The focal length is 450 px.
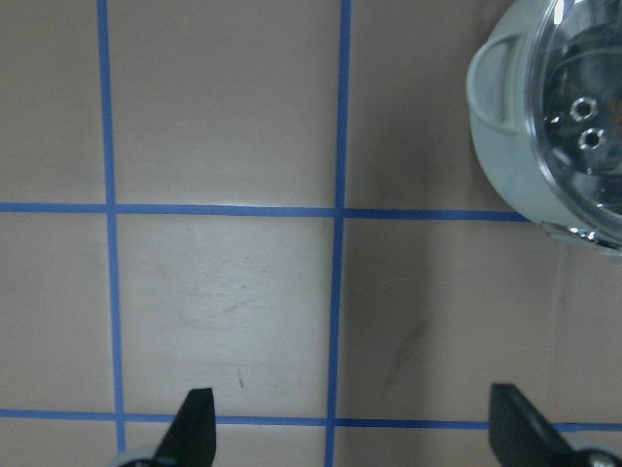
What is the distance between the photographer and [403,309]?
1.592ft

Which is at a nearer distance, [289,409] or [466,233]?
[466,233]

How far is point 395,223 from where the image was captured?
470 mm

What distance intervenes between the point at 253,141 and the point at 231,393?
10.97 inches

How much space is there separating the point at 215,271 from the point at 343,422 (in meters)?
0.223

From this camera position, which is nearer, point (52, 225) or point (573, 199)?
point (573, 199)

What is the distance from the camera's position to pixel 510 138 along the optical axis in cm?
34.7

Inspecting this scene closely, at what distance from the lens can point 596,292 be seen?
0.478 metres

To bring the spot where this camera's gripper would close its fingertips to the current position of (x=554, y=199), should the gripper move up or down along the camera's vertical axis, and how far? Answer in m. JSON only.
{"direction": "up", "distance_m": 0.083}

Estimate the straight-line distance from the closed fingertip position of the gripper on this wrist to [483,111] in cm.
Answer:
26.3

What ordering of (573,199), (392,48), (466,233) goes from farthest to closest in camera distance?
(466,233)
(392,48)
(573,199)

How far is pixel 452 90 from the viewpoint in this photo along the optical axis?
17.58 inches

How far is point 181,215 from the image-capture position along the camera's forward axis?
472mm

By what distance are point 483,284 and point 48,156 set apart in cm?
47.5

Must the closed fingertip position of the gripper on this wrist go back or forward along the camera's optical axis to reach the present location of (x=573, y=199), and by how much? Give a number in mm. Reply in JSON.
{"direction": "forward", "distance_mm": 169}

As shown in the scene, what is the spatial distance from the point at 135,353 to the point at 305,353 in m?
0.189

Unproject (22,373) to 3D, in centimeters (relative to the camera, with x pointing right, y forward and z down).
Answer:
(-32.9, 50.4, 15.8)

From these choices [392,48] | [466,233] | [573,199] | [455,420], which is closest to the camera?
[573,199]

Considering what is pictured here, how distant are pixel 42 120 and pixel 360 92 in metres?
0.324

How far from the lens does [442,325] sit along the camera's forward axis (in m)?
0.487

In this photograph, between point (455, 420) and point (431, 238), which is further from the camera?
point (455, 420)

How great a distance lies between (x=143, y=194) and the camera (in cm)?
46.8

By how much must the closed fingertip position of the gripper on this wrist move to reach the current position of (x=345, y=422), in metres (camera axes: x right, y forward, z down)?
(0.022, 0.348, 0.156)

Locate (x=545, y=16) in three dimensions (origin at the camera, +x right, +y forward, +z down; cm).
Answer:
(15.9, 30.8, -14.9)

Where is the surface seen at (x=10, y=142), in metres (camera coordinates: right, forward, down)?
(-0.315, 0.462, -0.093)

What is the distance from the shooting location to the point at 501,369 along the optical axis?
494 mm

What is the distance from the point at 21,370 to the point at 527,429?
0.555 meters
